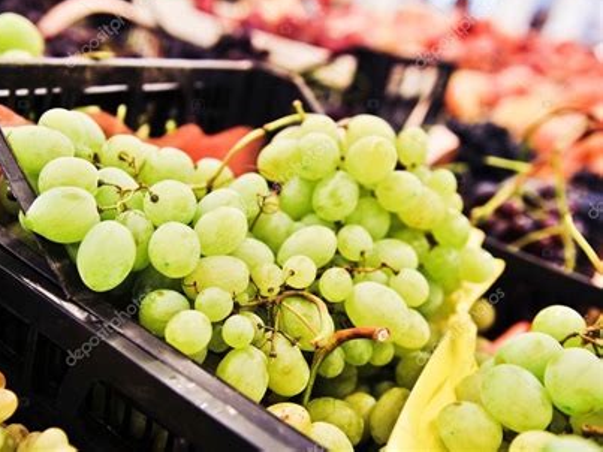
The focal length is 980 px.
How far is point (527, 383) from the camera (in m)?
0.291
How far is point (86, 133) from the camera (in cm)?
33.0
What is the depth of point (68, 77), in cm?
39.8
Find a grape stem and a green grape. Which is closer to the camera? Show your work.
Grape stem: at (258, 136), depth ≈ 36.6 cm
Green grape: at (515, 398), depth ≈ 28.9 cm
Depths: 28.9 < 36.6
Closer: green grape
